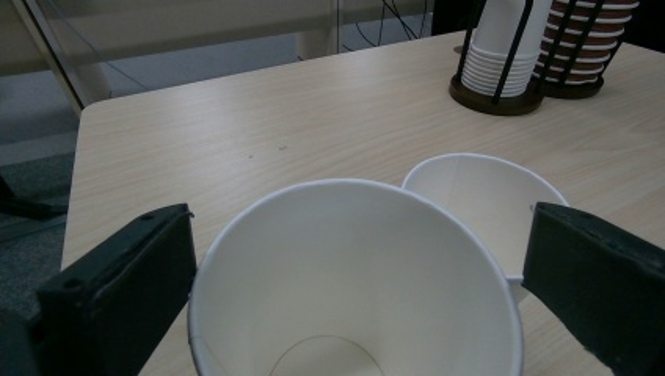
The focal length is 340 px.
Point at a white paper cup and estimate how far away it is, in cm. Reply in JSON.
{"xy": [352, 285], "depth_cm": 13.9}
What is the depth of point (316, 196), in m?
0.107
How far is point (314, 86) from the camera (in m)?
0.440
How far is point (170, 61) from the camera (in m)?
1.880
